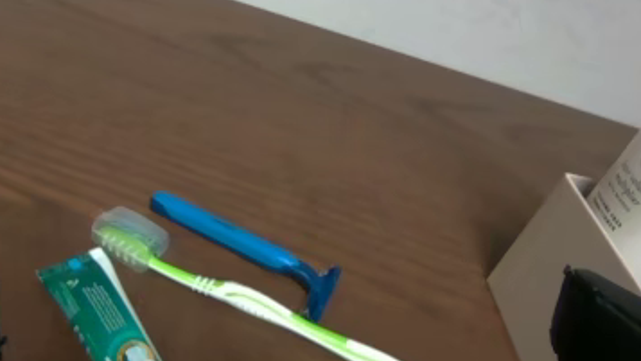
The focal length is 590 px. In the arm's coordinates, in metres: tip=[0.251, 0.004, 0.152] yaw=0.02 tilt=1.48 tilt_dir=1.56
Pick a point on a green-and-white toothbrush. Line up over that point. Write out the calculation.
Green-and-white toothbrush: pixel (122, 241)
Going straight down, the gripper lands: below the image
Offset right in the image ≈ -0.024 m
Offset up in the image ≈ 0.151 m
Image right, in the arm's axes = (cos(yaw), sin(yaw)) = (cos(0.02), sin(0.02)) = (1.000, 0.020)
Image up, in the arm's axes = (-sin(yaw), cos(yaw)) = (-0.020, 1.000)
Move = offset right · image right + offset up · image up = -0.024 · (1.000, 0.020) + 0.151 · (-0.020, 1.000) = (-0.027, 0.151) m
New position = tip + move = (0.251, 0.004) + (-0.027, 0.151) = (0.224, 0.155) m
Length of the move = √((-0.027)² + 0.151²) = 0.153 m
Already lined up (within 0.02 m)? 0.153 ≥ 0.02, so no
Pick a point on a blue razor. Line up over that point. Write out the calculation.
Blue razor: pixel (178, 211)
Going straight down, the gripper lands: below the image
Offset right in the image ≈ 0.002 m
Offset up in the image ≈ 0.182 m
Image right, in the arm's axes = (cos(yaw), sin(yaw)) = (cos(0.02), sin(0.02)) = (1.000, 0.020)
Image up, in the arm's axes = (-sin(yaw), cos(yaw)) = (-0.020, 1.000)
Move = offset right · image right + offset up · image up = 0.002 · (1.000, 0.020) + 0.182 · (-0.020, 1.000) = (-0.002, 0.182) m
New position = tip + move = (0.251, 0.004) + (-0.002, 0.182) = (0.249, 0.186) m
Length of the move = √((-0.002)² + 0.182²) = 0.182 m
Already lined up (within 0.02 m)? 0.182 ≥ 0.02, so no
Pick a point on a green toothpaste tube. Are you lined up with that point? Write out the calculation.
Green toothpaste tube: pixel (83, 284)
Going straight down, the gripper lands: below the image
Offset right in the image ≈ -0.036 m
Offset up in the image ≈ 0.121 m
Image right, in the arm's axes = (cos(yaw), sin(yaw)) = (cos(0.02), sin(0.02)) = (1.000, 0.020)
Image up, in the arm's axes = (-sin(yaw), cos(yaw)) = (-0.020, 1.000)
Move = offset right · image right + offset up · image up = -0.036 · (1.000, 0.020) + 0.121 · (-0.020, 1.000) = (-0.038, 0.120) m
New position = tip + move = (0.251, 0.004) + (-0.038, 0.120) = (0.213, 0.124) m
Length of the move = √((-0.038)² + 0.120²) = 0.126 m
Lined up (within 0.02 m)? 0.126 ≥ 0.02, so no
